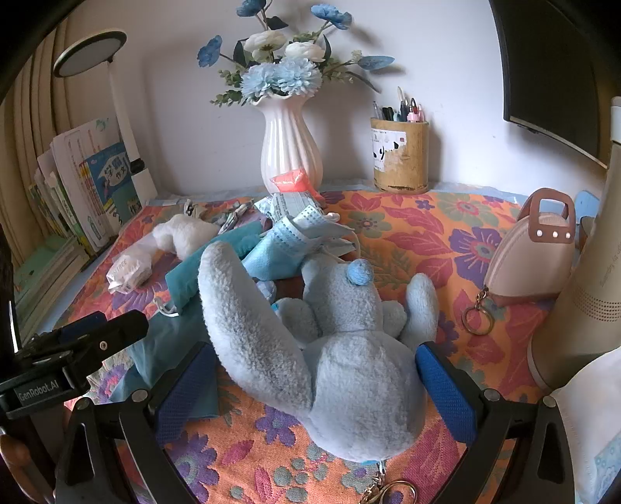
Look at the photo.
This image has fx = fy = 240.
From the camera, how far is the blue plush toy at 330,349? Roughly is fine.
Looks like 0.10 meters.

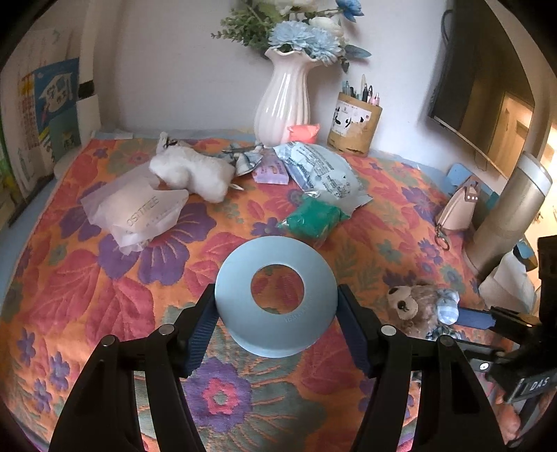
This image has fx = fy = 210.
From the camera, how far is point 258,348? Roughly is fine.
Looks like 0.09 meters.

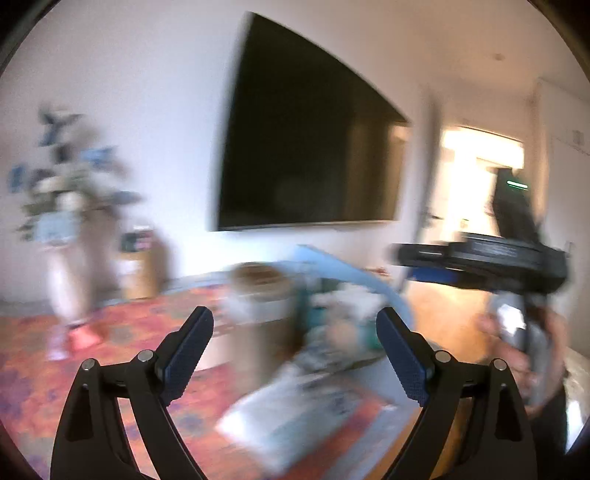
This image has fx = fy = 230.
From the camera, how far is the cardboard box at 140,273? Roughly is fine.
Looks like 0.39 meters.

